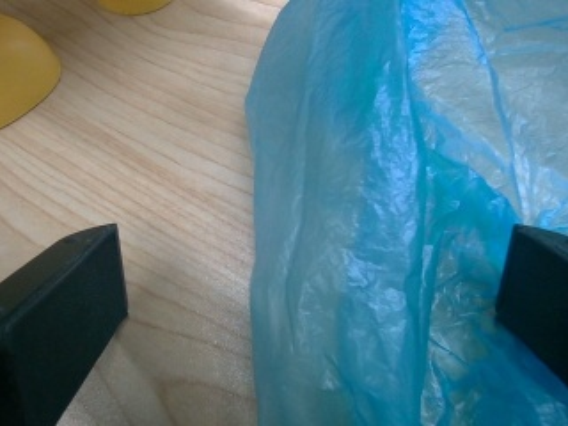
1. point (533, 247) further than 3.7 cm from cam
yep
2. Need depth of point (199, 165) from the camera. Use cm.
About 11.6 cm from the camera.
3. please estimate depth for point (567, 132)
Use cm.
Depth: 11.6 cm.
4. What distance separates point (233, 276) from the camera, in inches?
I'd estimate 4.0 in.
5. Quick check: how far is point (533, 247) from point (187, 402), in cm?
It's about 8.0 cm.
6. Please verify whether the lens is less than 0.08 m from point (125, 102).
nope
